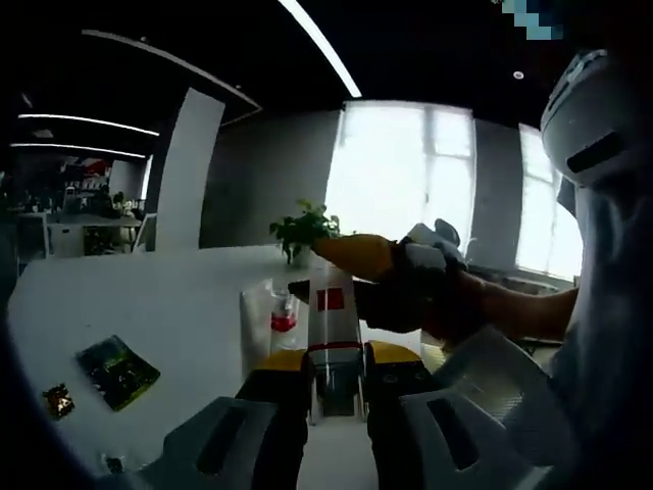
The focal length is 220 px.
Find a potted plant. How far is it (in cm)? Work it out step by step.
Pixel: (296, 234)
Endpoints: (281, 250), (324, 214)
Span in the image = √((324 - 281)² + (250 - 214)²) = 56 px
True span ≈ 28.5 cm
Depth = focal length × true span / span in the image = 220 × 28.5 / 56 = 112.0 cm
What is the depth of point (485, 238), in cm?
194.9
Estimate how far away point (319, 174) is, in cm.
267.2
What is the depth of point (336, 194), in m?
2.643
